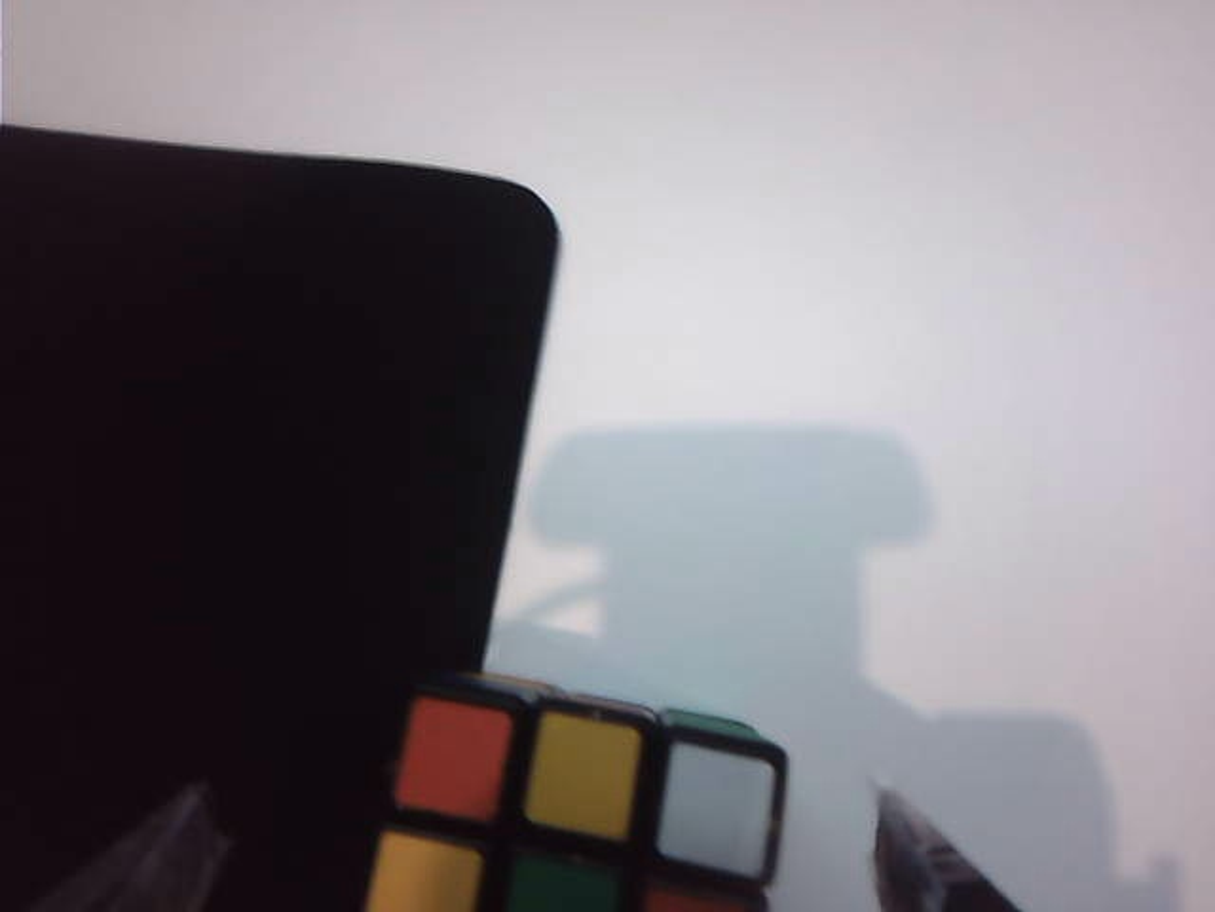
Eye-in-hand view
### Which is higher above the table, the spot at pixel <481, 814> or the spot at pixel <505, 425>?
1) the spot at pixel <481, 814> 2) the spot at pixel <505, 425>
1

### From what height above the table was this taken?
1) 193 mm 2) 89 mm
1

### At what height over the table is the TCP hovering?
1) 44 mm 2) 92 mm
2

